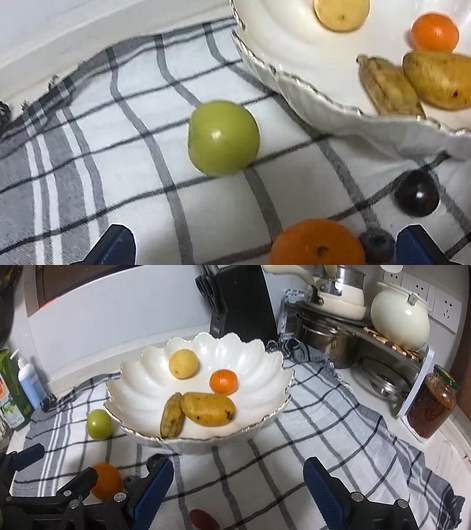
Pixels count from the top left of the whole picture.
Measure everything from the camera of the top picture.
Set the gripper width for the green apple at pixel [222, 137]: how wide is it? Answer in a sentence.
Answer:
The width of the green apple at pixel [222, 137] is 0.045 m.
Checking: how far is the blueberry at pixel [377, 248] from my camera right now? Answer in a sentence.
Answer:
The camera depth at the blueberry at pixel [377, 248] is 0.164 m.
what is distance of the dark plum at pixel [417, 192] to the camera
Answer in a sentence.
Answer:
From the viewpoint of this photo, the dark plum at pixel [417, 192] is 0.177 m away.
